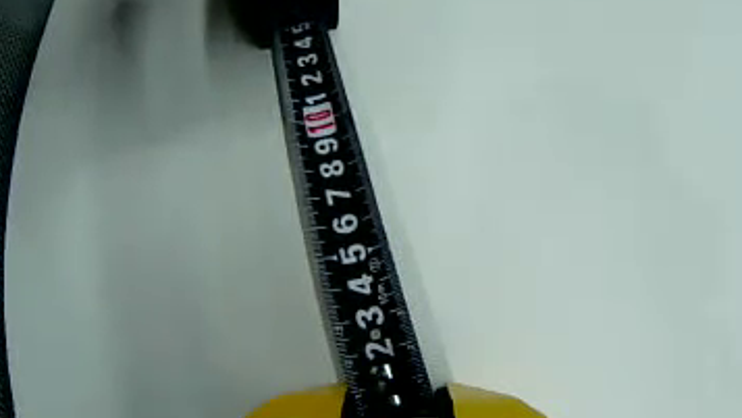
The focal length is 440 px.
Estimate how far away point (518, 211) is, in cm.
14.7
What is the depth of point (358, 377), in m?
0.12
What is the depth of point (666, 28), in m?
0.17
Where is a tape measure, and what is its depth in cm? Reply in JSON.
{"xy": [366, 317], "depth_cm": 12.3}
